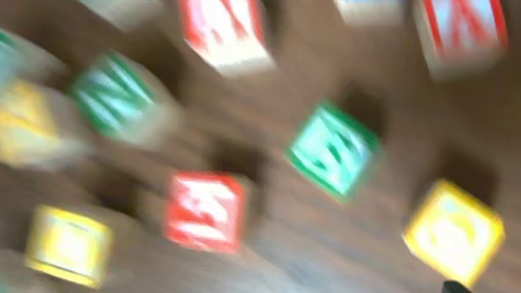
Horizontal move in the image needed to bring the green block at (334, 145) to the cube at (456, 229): right.
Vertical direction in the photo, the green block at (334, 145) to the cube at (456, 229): down.
